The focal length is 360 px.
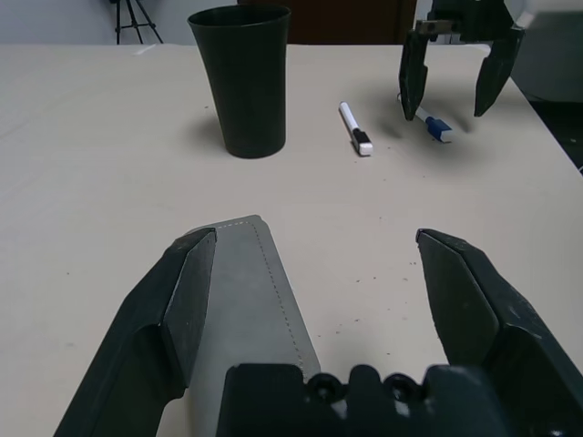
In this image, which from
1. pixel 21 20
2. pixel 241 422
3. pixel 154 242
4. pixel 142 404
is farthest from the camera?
pixel 21 20

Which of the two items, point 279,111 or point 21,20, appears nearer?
point 279,111

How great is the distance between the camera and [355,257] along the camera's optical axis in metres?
0.235

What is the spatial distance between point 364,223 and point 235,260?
10.4 centimetres

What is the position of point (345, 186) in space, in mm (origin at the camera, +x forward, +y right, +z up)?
(297, 45, 27)

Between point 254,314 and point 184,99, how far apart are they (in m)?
0.372

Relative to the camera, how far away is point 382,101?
42.2 cm

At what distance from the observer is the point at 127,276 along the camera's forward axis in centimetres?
23.5

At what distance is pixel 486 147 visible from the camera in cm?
32.9

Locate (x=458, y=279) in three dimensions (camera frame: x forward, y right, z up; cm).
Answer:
(9.4, 4.4, -1.6)

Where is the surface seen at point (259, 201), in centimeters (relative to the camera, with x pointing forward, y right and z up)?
(28.8, -2.6, 1.4)

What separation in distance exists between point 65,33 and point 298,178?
6.771 ft

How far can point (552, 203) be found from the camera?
263mm

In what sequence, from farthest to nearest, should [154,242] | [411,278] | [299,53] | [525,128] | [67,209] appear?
[299,53] > [525,128] > [67,209] > [154,242] > [411,278]

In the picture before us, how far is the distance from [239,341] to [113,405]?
10.4 cm

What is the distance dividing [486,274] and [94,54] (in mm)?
786

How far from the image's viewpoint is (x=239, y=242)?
214 mm

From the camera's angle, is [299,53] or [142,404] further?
[299,53]

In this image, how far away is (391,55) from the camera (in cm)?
55.4

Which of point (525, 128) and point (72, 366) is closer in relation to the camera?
point (72, 366)

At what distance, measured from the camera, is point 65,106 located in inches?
18.54

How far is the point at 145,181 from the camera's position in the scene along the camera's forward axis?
0.320 meters

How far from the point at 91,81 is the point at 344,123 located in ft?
1.344
